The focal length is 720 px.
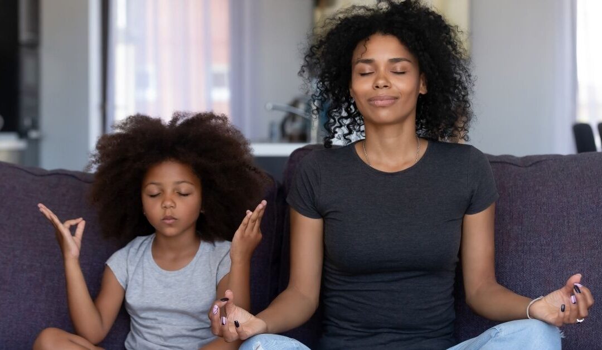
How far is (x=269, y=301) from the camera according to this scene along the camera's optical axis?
6.32 feet

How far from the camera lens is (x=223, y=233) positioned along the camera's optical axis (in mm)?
1897

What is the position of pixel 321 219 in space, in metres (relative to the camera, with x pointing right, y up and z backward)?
(0.05, -0.11, -1.72)

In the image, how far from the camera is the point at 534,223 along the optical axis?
5.93ft

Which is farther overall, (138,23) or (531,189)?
(138,23)

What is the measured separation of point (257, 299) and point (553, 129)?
2779mm

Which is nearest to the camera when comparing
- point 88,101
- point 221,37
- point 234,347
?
point 234,347

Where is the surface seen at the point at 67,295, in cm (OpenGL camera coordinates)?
(-56, -29, -173)

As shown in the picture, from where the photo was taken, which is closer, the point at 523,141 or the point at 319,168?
the point at 319,168

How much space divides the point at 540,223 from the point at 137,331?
3.45 feet

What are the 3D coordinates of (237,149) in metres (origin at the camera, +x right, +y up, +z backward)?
(-0.17, 0.07, -1.91)

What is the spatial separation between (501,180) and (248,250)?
69 cm

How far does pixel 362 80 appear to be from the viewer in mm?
1678

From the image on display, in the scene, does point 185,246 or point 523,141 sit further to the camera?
point 523,141

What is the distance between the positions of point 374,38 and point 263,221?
584mm

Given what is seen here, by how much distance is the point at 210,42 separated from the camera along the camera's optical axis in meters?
6.03

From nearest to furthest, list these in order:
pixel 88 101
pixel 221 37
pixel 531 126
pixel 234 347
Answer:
pixel 234 347 → pixel 531 126 → pixel 88 101 → pixel 221 37

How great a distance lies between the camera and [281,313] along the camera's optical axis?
1.58m

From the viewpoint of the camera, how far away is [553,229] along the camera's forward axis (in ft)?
5.89

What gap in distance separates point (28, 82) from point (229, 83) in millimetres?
1719

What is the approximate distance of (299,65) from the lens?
6.20 meters

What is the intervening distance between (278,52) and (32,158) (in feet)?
7.69

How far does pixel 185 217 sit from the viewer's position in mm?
1763
